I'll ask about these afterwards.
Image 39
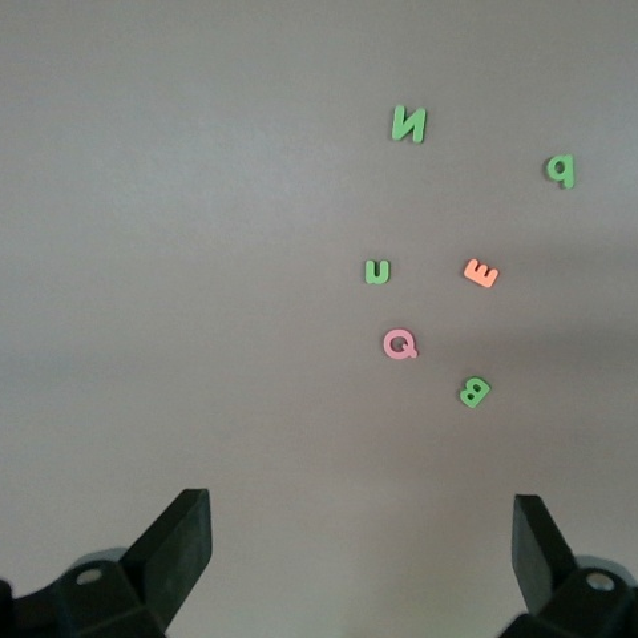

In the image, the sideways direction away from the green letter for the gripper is left.
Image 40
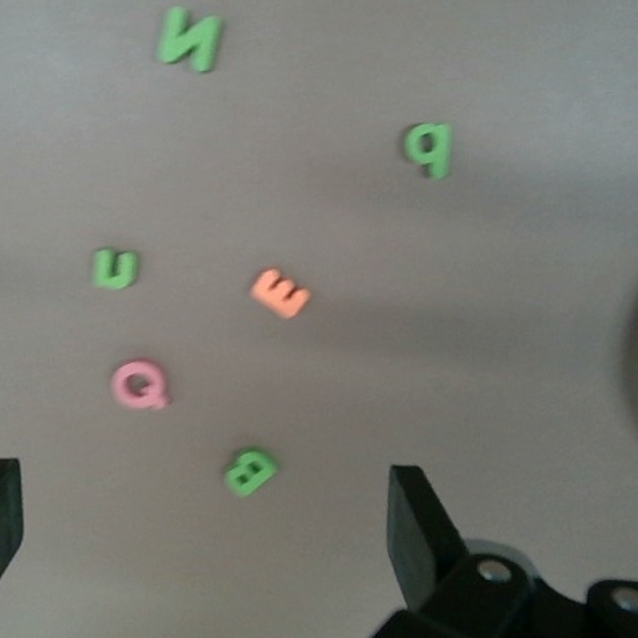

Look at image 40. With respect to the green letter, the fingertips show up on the right side of the frame.
